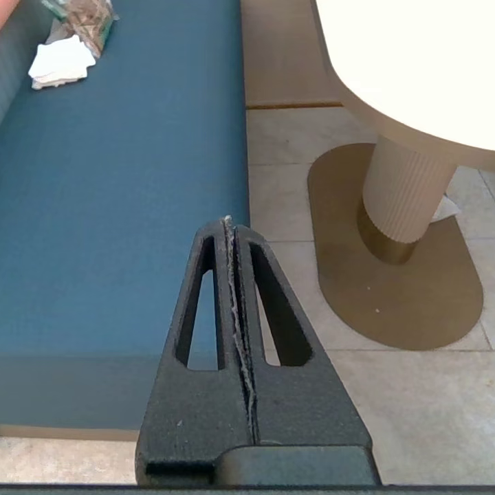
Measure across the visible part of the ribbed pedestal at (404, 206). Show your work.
Real size ≈ 16.3 cm
Edges: (363, 191), (431, 217)
Size in pixels = √((431 - 363)² + (217 - 191)²) = 73 px
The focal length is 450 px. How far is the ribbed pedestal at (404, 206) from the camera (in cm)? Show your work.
Distance from the camera = focal length · real size / size in pixels = 450 · 16.3 / 73 = 100.5 cm
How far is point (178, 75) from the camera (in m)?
0.922
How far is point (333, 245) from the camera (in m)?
1.148
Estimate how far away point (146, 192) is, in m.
0.715
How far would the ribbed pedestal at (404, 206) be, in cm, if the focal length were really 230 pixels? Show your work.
Distance from the camera = focal length · real size / size in pixels = 230 · 16.3 / 73 = 51.4 cm
